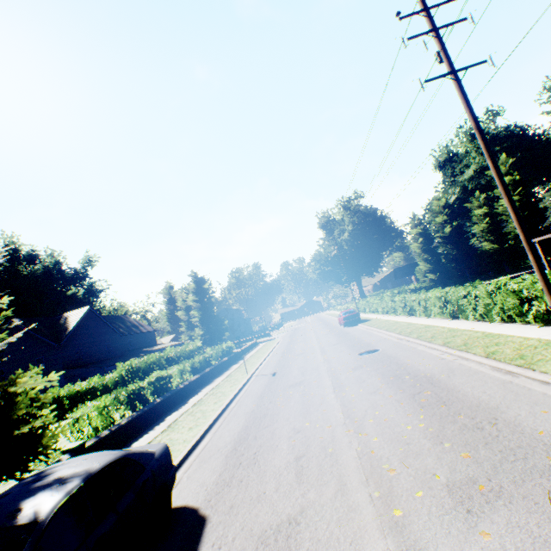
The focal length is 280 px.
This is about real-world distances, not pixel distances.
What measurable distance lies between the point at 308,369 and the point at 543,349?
8923mm

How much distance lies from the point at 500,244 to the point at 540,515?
4724 centimetres

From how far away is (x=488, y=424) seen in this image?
505cm

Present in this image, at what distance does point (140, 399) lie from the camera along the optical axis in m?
12.7

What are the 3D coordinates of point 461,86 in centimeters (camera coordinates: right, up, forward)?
(607, 618, 901)

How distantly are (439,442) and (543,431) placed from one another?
60.9 inches

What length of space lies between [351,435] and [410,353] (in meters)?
6.65

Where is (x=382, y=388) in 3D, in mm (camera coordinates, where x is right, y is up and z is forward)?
(3249, -3432, 8352)

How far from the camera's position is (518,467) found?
3865 mm

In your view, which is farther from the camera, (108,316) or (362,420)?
(108,316)

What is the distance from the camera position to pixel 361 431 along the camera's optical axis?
613 centimetres

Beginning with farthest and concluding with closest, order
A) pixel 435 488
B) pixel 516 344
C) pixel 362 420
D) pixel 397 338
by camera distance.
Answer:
pixel 397 338 → pixel 516 344 → pixel 362 420 → pixel 435 488

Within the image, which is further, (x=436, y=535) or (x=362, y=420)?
(x=362, y=420)

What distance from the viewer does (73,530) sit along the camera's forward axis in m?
3.25

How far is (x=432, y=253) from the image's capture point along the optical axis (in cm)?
4006

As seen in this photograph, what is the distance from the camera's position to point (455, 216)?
4081 cm

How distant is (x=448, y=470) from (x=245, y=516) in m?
3.28

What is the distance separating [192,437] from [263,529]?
208 inches

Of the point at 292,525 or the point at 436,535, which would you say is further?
the point at 292,525

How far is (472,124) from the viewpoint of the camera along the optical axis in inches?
350

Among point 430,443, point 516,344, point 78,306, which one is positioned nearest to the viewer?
point 430,443

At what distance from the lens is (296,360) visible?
17578mm

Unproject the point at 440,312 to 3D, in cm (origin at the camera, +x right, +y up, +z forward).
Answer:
(992, -225, 1658)
